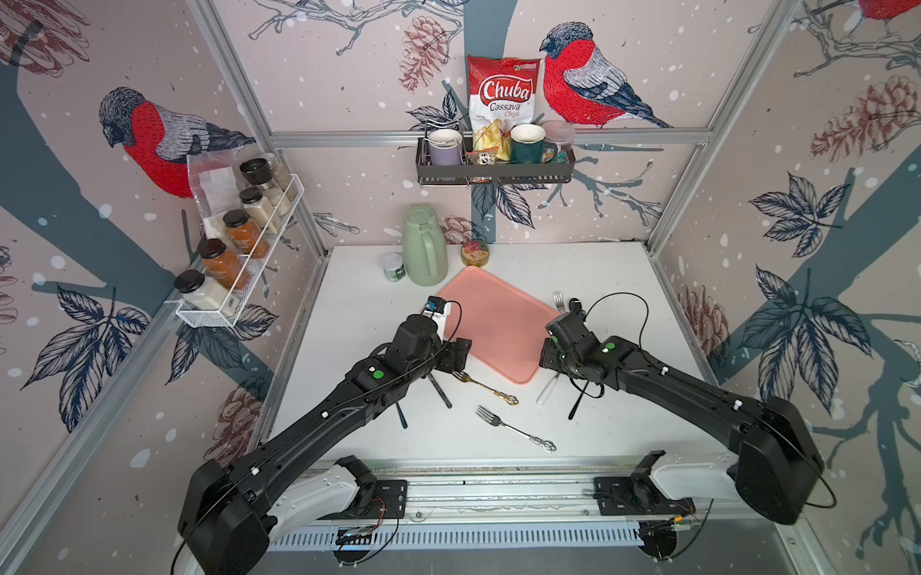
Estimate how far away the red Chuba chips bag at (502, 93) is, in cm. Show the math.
Endpoints: (468, 93), (537, 93)
Actual size ~ 17.1 cm
Apparent size = 537 - 468 = 69 px
Focal length ~ 350 px
Depth = focal length * actual size / apparent size = 350 * 17.1 / 69 = 86.7 cm
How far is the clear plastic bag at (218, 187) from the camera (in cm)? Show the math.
Endpoints: (213, 151), (223, 223)
Actual size ~ 14.7 cm
Apparent size = sqrt((223 - 213)**2 + (223 - 151)**2) = 73 px
Depth = focal length * actual size / apparent size = 350 * 14.7 / 73 = 70.5 cm
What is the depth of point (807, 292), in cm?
71.0
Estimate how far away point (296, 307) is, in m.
1.130
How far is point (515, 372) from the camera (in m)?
0.923
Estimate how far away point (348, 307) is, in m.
1.088
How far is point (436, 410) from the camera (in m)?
0.880
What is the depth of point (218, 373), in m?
0.780
